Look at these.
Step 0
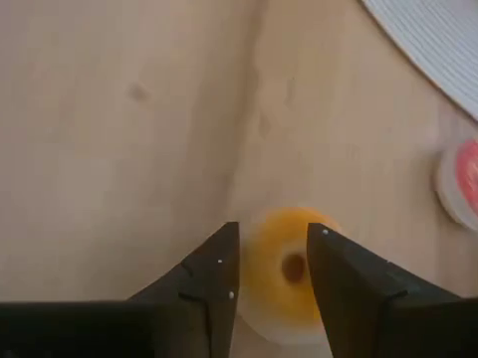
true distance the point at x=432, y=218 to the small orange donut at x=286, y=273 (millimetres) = 95
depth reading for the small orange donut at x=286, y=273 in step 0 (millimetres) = 112
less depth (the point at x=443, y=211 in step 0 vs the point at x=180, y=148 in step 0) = point at x=180, y=148 in step 0
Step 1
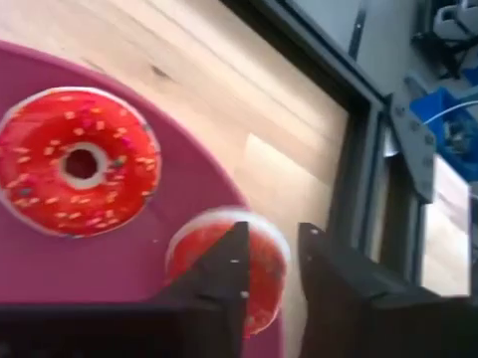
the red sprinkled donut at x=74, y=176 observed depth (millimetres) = 102
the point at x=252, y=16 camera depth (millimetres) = 187
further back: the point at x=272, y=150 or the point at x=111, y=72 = point at x=272, y=150
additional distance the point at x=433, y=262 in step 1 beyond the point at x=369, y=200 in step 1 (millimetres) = 59
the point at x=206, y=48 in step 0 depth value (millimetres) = 143
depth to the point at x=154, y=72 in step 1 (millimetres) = 151
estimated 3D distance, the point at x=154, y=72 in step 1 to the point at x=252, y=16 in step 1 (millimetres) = 74
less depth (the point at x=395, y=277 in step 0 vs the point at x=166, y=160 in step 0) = point at x=395, y=277 in step 0
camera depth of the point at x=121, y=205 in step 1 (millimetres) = 108
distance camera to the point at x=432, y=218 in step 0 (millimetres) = 160
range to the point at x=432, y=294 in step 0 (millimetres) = 60
